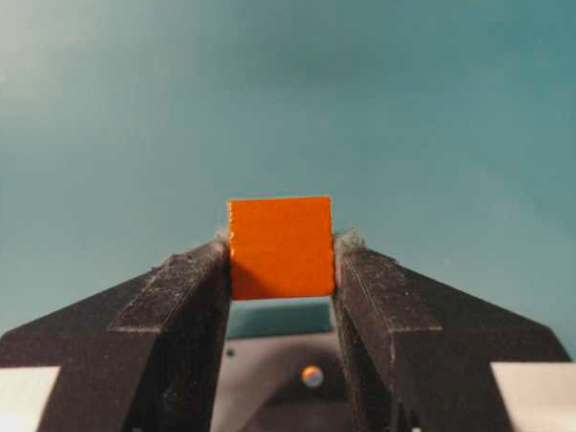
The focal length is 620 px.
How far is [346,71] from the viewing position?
368mm

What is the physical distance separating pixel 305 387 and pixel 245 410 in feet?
0.118

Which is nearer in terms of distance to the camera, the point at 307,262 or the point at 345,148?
the point at 307,262

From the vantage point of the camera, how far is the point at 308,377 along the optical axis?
35.1 cm

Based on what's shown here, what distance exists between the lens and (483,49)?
36.7 cm

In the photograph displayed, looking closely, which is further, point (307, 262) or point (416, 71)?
point (416, 71)

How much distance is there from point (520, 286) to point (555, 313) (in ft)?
0.084

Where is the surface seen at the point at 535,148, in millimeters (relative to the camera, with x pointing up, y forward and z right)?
(39, 364, 145)

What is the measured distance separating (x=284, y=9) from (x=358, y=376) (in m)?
0.289

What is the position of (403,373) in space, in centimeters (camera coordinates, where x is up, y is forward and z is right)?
(-2.4, 9.4, 1.8)

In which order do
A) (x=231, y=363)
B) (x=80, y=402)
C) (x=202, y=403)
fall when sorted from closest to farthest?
(x=80, y=402) → (x=202, y=403) → (x=231, y=363)

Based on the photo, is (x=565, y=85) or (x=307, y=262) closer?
(x=307, y=262)

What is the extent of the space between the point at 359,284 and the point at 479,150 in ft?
0.887

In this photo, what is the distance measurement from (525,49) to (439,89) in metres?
0.055

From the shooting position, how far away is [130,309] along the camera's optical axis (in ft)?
0.315

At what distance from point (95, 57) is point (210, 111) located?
0.077 meters

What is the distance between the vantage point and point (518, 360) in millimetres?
81

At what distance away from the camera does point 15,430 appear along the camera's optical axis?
0.251ft

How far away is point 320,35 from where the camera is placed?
0.369m

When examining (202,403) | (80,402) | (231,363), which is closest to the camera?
(80,402)

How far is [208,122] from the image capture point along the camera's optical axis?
0.369 meters

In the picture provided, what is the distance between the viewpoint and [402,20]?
0.369 m

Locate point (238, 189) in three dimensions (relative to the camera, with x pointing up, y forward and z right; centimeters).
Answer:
(1.6, 36.8, -3.0)
